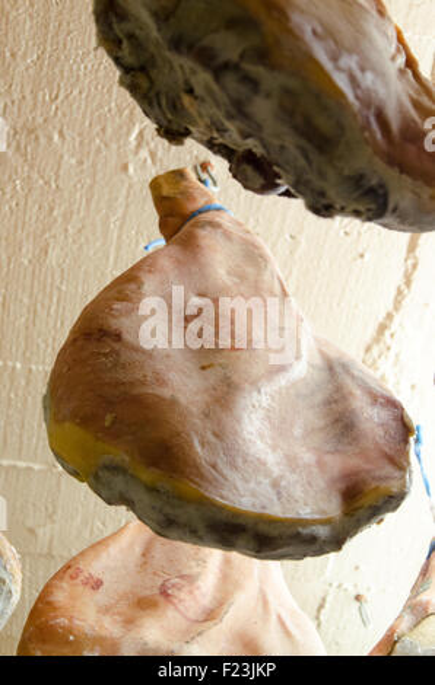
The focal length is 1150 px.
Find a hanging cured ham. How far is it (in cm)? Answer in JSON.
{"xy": [224, 400], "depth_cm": 109.4}
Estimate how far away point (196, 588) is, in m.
1.427
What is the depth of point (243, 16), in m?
0.909
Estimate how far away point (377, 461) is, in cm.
112.8
